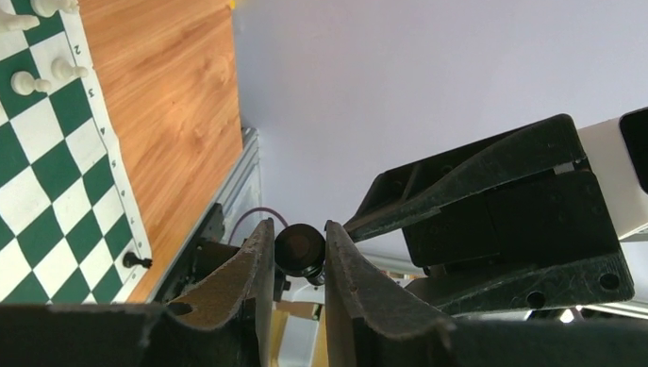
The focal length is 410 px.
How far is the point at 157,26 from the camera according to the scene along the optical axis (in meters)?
0.420

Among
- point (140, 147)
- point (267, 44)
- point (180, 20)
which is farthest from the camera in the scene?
point (267, 44)

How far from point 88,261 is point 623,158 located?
1.326 ft

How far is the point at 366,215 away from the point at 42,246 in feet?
0.882

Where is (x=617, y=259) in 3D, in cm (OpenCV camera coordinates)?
(13.0, 3.4, 18.7)

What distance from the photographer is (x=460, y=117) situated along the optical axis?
0.729m

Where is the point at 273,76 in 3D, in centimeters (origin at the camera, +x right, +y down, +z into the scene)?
(-9.5, -19.6, 74.4)

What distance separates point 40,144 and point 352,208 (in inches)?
26.37

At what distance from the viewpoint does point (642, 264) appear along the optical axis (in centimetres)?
88.0

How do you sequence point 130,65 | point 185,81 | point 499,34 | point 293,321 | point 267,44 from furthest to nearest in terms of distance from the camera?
point 293,321 → point 267,44 → point 499,34 → point 185,81 → point 130,65

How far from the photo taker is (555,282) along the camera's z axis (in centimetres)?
19.2

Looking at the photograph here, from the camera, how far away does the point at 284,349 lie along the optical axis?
0.834m

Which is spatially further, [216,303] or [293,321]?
[293,321]

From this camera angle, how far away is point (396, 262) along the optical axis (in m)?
0.928

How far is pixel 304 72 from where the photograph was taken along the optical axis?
2.389 feet

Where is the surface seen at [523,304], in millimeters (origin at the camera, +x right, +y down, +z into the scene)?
(91, 55, 192)

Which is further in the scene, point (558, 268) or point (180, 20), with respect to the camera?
point (180, 20)

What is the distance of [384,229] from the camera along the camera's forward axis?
7.11 inches

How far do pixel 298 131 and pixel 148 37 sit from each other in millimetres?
423

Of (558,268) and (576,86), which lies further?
(576,86)

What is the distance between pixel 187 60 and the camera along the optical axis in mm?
496

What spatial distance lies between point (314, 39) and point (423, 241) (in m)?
0.550

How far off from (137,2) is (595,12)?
61.3cm
